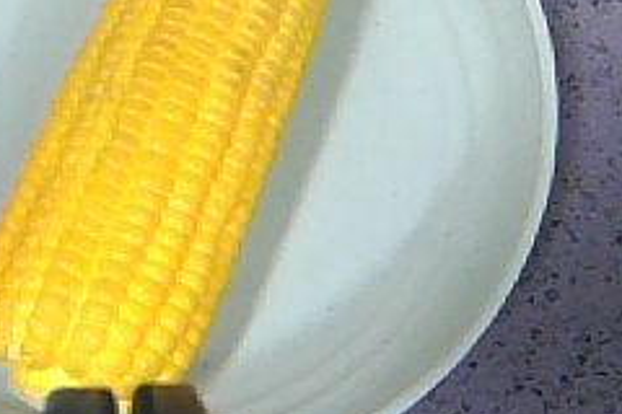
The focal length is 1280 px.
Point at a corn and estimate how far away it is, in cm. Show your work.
Position in the image: (112, 247)
Edges: (103, 16), (294, 95)
Size in pixels = √((294 - 103)² + (95 - 16)²) = 207 px
Physical size ≈ 4.5 cm
Depth = focal length · physical size / size in pixels = 1280 · 4.5 / 207 = 27.8 cm
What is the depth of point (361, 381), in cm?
27.8
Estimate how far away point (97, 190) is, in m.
0.258
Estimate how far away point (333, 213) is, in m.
0.303
